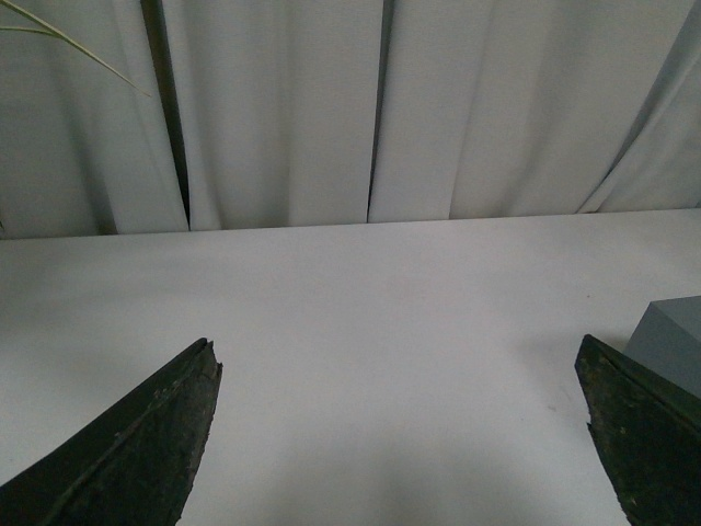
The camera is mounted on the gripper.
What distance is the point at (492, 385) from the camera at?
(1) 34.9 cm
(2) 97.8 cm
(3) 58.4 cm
(1)
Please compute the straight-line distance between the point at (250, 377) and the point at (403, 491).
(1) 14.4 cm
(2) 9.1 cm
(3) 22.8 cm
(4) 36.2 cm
(1)
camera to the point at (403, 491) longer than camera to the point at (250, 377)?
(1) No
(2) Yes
(1)
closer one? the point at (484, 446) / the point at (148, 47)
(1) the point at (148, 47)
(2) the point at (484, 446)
(2)
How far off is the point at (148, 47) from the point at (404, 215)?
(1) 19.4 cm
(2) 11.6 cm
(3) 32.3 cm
(3)
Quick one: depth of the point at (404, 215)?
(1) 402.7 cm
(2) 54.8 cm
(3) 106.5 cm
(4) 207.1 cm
(2)
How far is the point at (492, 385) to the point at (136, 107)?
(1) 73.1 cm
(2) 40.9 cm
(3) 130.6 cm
(2)
